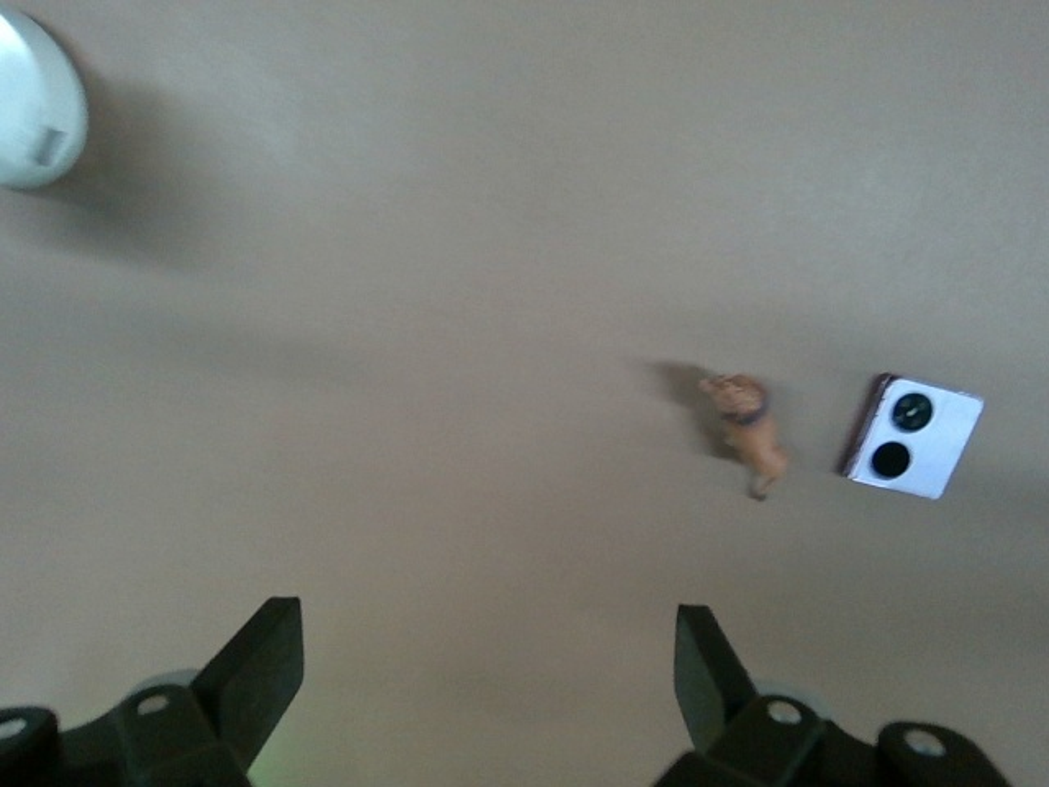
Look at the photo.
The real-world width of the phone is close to 8.2cm.
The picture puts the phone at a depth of 47.7cm.
